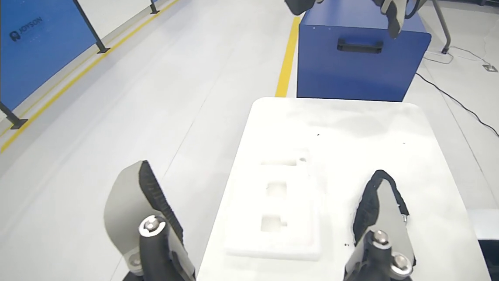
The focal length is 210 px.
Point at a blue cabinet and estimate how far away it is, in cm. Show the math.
Location: (357, 66)
Edges: (298, 43), (427, 49)
Apparent size = √((427 - 298)² + (49 - 43)²) = 129 px
True size ≈ 40.9 cm
Depth = focal length · true size / apparent size = 210 · 40.9 / 129 = 66.6 cm
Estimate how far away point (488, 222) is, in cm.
69.9
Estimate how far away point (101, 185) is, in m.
1.376
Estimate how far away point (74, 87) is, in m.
2.254
